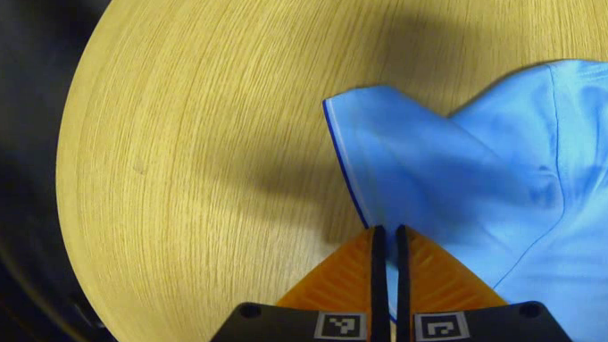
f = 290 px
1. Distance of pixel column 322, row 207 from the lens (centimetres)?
16.9
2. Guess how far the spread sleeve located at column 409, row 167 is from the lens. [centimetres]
14.0
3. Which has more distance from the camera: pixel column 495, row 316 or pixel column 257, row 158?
pixel column 257, row 158
